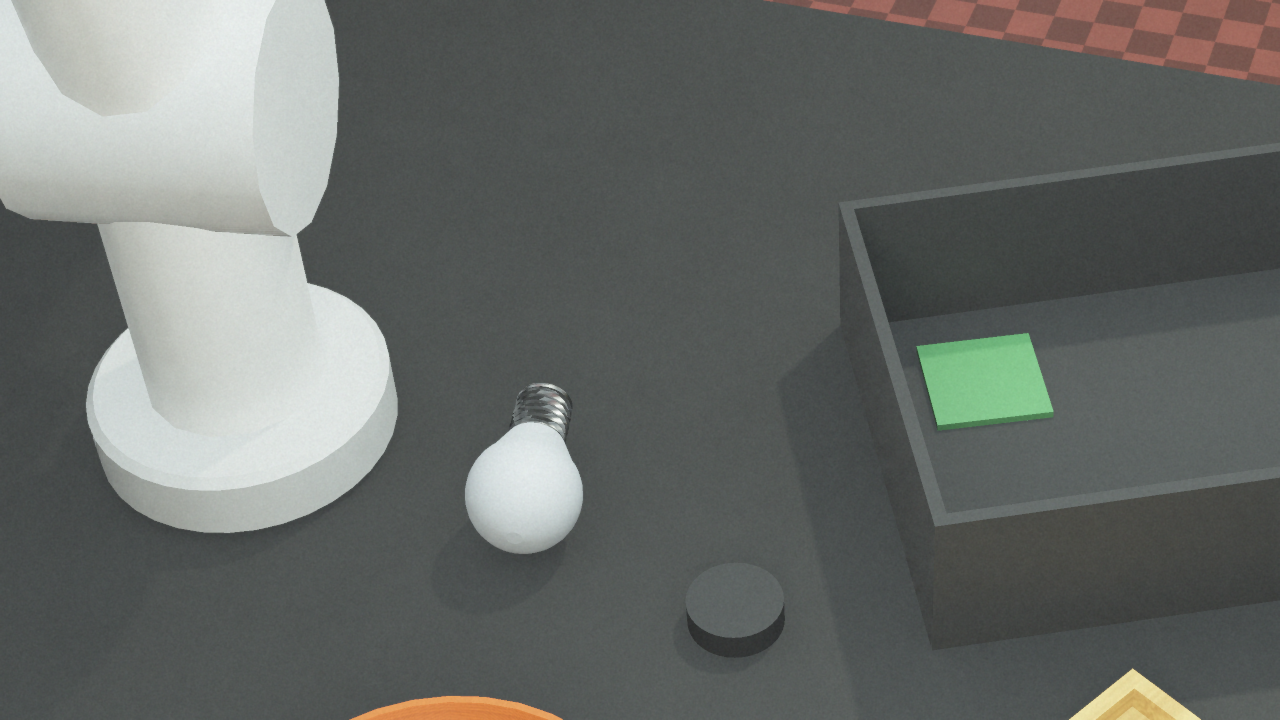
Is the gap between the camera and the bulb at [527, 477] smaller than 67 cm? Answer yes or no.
No.

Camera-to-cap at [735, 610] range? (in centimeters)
96.5

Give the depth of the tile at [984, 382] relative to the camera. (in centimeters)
106.0

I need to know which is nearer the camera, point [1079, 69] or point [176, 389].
point [176, 389]

